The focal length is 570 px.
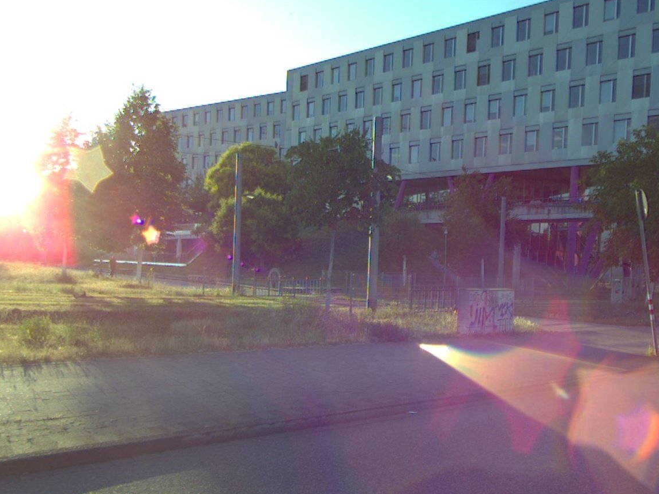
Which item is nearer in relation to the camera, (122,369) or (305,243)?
(122,369)

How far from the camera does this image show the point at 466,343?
433 inches

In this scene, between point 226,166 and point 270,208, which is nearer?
point 270,208

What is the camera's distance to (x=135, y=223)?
30752mm

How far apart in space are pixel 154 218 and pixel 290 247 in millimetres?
14549

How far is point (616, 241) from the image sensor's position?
2487cm

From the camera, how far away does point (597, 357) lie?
1038 cm

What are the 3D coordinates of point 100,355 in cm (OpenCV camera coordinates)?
(-318, 144, 760)

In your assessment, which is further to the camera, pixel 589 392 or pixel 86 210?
pixel 86 210

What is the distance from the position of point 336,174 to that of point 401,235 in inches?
911

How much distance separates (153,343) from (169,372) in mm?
2055

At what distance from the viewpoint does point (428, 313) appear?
1657 cm

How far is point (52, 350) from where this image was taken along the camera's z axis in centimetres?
771

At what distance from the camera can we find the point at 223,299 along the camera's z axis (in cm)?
1919

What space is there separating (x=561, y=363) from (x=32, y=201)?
31834mm

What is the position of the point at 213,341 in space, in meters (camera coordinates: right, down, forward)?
(-1.96, 1.53, 9.40)

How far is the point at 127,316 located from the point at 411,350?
6308mm

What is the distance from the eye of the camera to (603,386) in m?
8.19

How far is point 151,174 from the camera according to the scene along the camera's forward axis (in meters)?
28.7

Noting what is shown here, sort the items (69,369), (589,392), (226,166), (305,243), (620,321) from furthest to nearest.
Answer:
(226,166)
(305,243)
(620,321)
(589,392)
(69,369)

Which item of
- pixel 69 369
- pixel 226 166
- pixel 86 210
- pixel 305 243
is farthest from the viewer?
pixel 226 166

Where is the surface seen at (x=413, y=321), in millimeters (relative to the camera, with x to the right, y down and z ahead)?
(1963, 1714, 13548)

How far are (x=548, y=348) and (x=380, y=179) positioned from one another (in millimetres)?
5486
